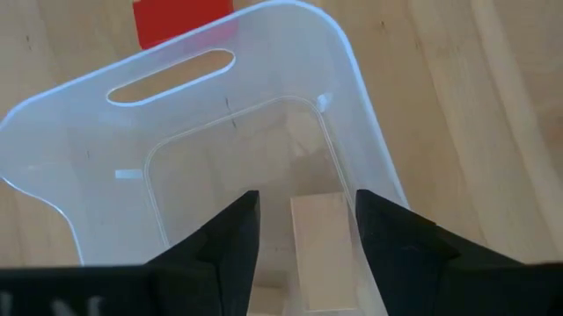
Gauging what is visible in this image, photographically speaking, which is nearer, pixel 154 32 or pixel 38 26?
pixel 154 32

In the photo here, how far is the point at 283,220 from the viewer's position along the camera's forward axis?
17.2cm

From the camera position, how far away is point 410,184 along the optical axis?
16.6 centimetres

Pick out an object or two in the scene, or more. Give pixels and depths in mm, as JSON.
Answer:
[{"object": "plain wood block", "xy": [323, 246], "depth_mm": 155}]

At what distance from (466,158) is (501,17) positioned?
0.085 m

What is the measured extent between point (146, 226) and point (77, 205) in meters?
0.040

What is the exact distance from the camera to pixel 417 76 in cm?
16.9

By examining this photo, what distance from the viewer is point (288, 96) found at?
6.83 inches

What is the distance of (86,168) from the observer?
15.7 centimetres

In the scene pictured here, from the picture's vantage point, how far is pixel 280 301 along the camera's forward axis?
16.4 centimetres

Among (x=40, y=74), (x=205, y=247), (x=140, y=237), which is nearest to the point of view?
(x=205, y=247)

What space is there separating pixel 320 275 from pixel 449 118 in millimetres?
116

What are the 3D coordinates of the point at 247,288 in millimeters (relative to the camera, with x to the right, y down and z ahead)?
(-10, 40, 87)

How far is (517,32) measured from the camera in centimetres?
16.3

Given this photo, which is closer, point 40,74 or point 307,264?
point 307,264

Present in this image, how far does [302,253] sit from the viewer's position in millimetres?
155

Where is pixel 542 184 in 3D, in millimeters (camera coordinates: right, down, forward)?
(145, 16, 157)

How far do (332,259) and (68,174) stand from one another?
0.479ft
